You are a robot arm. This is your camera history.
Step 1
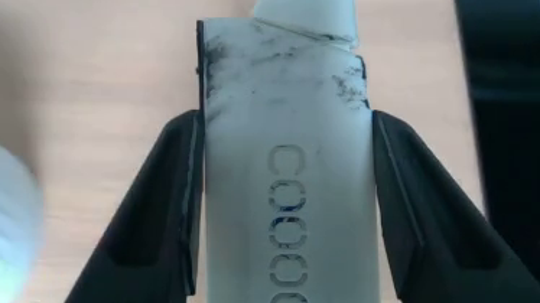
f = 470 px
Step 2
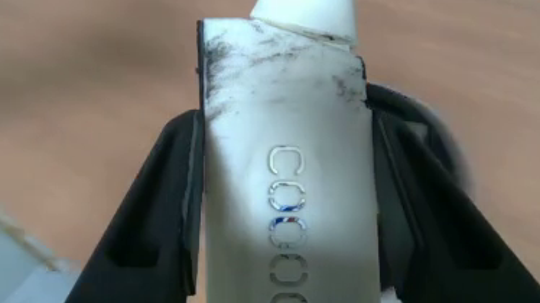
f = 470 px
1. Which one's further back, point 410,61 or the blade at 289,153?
point 410,61
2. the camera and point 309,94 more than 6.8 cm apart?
yes
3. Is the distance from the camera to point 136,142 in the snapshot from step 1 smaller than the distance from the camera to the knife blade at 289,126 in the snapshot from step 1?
no
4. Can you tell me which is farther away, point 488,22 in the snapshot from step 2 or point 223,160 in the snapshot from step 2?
point 488,22 in the snapshot from step 2
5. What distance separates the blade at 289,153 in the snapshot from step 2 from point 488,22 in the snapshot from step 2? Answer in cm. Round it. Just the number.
58
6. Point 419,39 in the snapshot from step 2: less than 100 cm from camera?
yes
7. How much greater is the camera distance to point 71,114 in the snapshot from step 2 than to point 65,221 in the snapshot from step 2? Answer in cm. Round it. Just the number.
11
